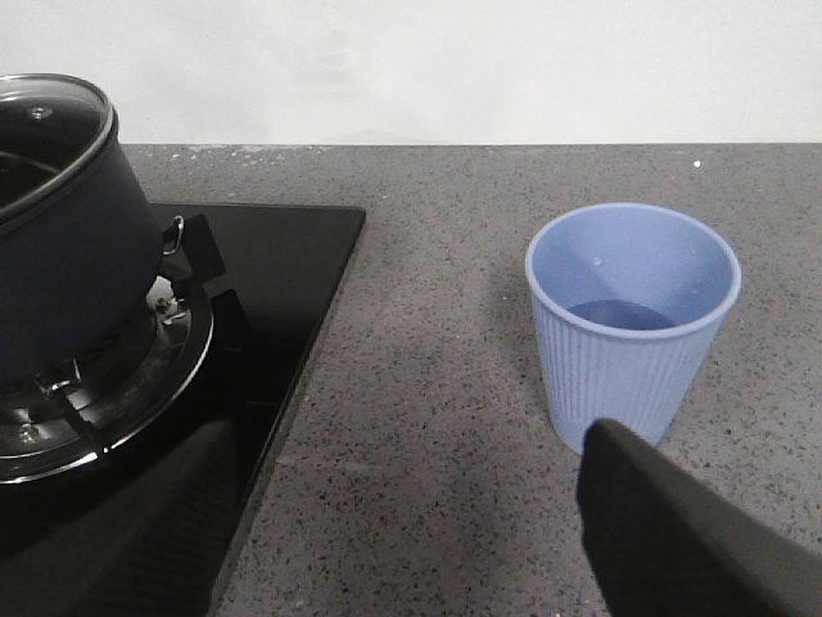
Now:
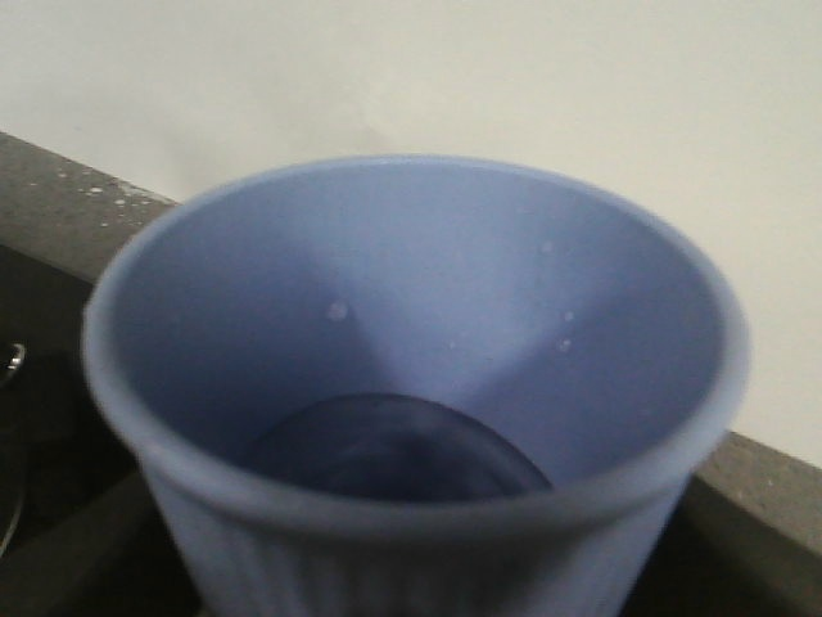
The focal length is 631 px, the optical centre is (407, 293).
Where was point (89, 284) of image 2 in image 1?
[206, 206]
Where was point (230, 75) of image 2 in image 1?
[238, 30]
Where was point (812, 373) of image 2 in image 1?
[726, 78]
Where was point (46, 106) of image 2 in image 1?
[130, 106]
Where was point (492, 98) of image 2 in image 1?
out of view
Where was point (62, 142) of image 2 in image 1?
[149, 128]
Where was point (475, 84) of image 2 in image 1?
out of view
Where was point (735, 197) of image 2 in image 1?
out of view
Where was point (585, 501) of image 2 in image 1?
on the gripper
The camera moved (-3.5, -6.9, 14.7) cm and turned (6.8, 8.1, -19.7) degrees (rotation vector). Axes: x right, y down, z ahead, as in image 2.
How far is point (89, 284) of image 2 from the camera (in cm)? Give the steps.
In image 1: (206, 206)
Lens distortion: small
With the camera's turn undone = (206, 206) rotated by (-6.8, -8.1, 19.7) degrees = (139, 197)
Parallax in y = 197 - 284 = -87 px
Pixels from centre = 197 - 293 = -96 px
Depth = (focal length · move down - pixels from centre · move ahead) / parallax = (631 · (-6.9) - (-96) · 14.7) / (-87) = (-4353.9 - (-1411.2)) / (-87) = -2942.7 / (-87) = 33.8 cm
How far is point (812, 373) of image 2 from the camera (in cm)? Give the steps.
In image 1: (726, 78)
Lens distortion: small
With the camera's turn undone = (726, 78) rotated by (-6.8, -8.1, 19.7) degrees = (653, 262)
Parallax in x = 653 - 812 = -159 px
Pixels from centre = 653 - 407 = 246 px
Depth = (focal length · move right - pixels from centre · move ahead) / parallax = (631 · (-3.5) - 246 · 14.7) / (-159) = (-2208.5 - 3616.2) / (-159) = -5824.7 / (-159) = 36.6 cm
